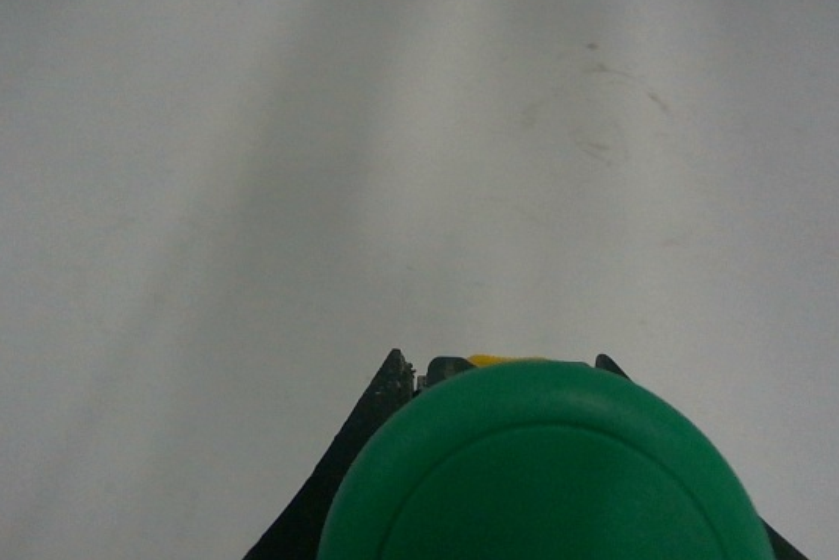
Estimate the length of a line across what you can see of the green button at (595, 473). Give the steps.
True span ≈ 4.1 cm
Opposite edges: (346, 473), (735, 473)
Span in pixels = 735 - 346 = 389 px
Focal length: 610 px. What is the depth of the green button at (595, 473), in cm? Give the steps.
Depth = focal length · true span / span in pixels = 610 · 4.1 / 389 = 6.4 cm
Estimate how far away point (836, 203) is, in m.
0.30
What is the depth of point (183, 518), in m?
0.21
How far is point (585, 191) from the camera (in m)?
0.30
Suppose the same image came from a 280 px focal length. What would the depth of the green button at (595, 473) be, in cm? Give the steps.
Depth = focal length · true span / span in pixels = 280 · 4.1 / 389 = 3.0 cm
